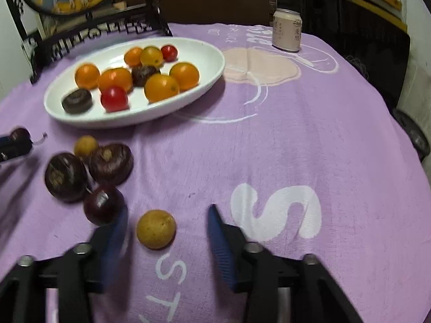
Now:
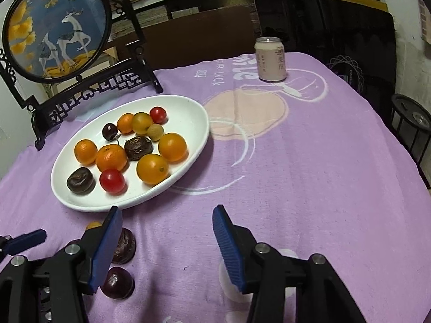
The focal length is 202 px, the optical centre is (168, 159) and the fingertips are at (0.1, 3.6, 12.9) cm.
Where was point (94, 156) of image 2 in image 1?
[95, 80]
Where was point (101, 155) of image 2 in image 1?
[106, 75]
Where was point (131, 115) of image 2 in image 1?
[140, 49]
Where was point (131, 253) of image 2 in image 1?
[127, 171]
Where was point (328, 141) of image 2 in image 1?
[338, 105]
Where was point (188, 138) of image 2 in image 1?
[201, 71]
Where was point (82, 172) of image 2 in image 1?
[81, 92]
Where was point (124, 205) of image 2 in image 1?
[124, 121]
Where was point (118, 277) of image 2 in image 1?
[108, 195]
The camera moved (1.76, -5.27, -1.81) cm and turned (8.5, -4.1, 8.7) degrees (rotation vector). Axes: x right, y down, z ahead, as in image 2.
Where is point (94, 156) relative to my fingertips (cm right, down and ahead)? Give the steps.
Match in image 1: (95, 80)
Lens distortion: too large to triangulate
Estimated depth ≈ 30.3 cm
Right of the camera ≈ -11.8 cm
Down from the camera ≈ -0.4 cm
From the fingertips = (right, down, depth) - fingertips = (-11.8, -0.4, 30.3) - (0.1, 3.6, 12.9) = (-11.9, -4.0, 17.4) cm
Between the fingers? no
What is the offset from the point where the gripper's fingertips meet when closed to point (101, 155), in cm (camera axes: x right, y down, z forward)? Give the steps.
Match in image 1: (106, 75)
Lens distortion: too large to triangulate
Estimated depth ≈ 26.4 cm
Right of the camera ≈ -9.1 cm
Down from the camera ≈ -0.5 cm
From the fingertips = (right, down, depth) - fingertips = (-9.1, -0.5, 26.4) - (0.1, 3.6, 12.9) = (-9.2, -4.1, 13.5) cm
Between the fingers? no
